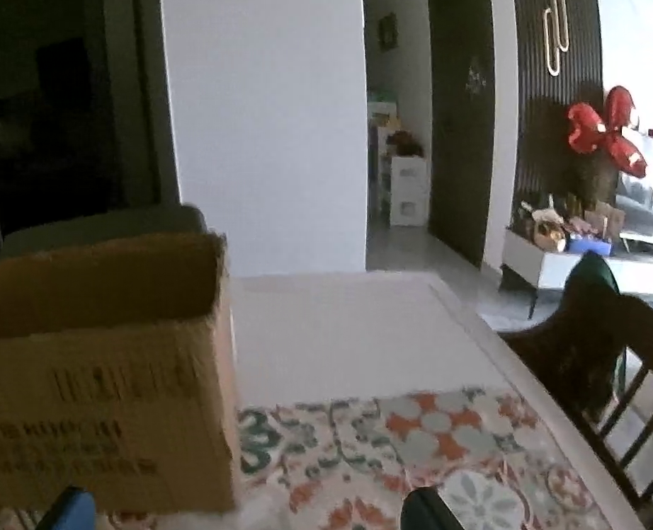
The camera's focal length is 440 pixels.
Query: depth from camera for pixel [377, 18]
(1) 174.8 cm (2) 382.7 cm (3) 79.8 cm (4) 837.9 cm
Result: (2) 382.7 cm
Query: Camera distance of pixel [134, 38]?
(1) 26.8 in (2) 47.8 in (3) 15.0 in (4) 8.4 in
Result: (2) 47.8 in
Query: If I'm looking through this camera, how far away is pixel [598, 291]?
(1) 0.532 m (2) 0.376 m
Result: (1) 0.532 m
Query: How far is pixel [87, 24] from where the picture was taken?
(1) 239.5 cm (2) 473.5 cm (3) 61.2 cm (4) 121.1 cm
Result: (4) 121.1 cm
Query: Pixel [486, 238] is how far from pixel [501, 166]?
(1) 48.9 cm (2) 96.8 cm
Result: (1) 48.9 cm
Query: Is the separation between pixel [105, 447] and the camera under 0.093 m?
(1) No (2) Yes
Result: (1) No
